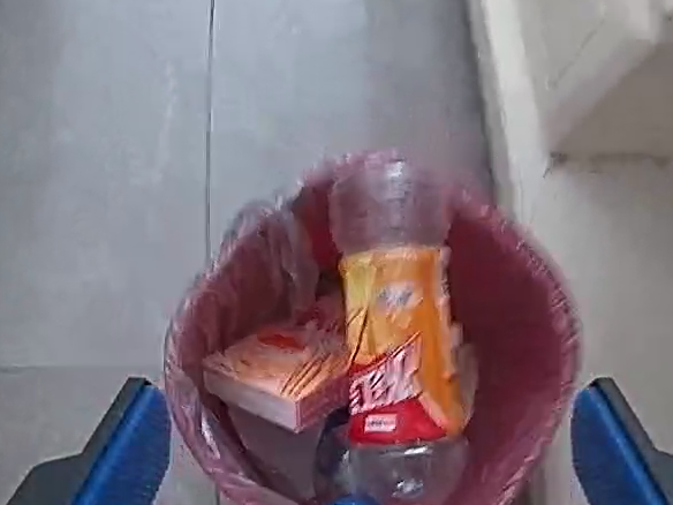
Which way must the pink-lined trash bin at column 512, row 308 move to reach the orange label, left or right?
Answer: left
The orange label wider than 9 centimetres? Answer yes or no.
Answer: No.
